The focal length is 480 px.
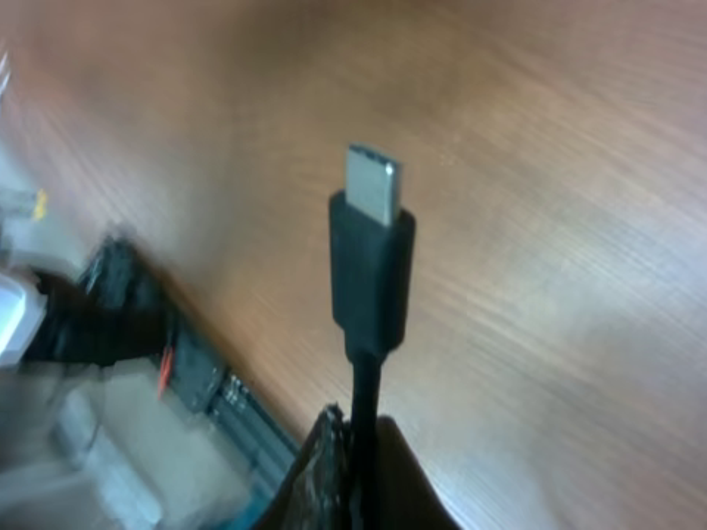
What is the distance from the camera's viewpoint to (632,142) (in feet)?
1.071

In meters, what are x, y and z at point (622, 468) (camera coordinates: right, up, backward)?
(0.180, -0.136, -0.311)

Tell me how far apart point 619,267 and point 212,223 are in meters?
0.387

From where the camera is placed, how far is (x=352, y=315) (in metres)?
0.084

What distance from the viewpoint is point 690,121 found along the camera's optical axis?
31.1 cm

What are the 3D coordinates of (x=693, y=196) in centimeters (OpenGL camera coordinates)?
(22.5, 4.5, -30.6)

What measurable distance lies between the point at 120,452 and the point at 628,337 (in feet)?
4.667

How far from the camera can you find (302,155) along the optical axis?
0.464 m

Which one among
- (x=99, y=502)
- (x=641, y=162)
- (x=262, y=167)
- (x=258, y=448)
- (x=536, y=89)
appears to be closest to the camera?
(x=641, y=162)

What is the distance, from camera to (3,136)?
750 millimetres

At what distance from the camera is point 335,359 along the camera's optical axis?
426 millimetres

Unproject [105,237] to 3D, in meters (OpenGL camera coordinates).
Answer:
(-0.288, 0.032, -0.562)

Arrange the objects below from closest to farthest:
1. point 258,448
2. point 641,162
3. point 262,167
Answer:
point 641,162 → point 258,448 → point 262,167

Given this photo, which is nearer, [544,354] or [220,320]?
[544,354]

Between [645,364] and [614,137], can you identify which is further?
[614,137]

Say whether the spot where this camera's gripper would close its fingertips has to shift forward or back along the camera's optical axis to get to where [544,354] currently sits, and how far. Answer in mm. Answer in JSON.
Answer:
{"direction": "forward", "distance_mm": 246}

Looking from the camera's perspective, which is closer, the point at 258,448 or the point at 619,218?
the point at 619,218

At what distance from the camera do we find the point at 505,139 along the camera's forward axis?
1.212 ft

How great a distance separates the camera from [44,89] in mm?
704

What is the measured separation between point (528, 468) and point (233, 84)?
0.463m

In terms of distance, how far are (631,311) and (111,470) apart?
151.7 centimetres

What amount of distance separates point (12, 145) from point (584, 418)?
843mm

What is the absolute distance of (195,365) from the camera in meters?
0.477

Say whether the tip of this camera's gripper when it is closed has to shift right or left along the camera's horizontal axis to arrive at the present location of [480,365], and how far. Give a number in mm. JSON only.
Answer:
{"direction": "right", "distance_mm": 95}

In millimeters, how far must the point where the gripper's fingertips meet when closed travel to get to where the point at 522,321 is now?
284

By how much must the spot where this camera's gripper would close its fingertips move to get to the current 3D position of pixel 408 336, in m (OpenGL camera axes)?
(0.043, -0.024, -0.299)
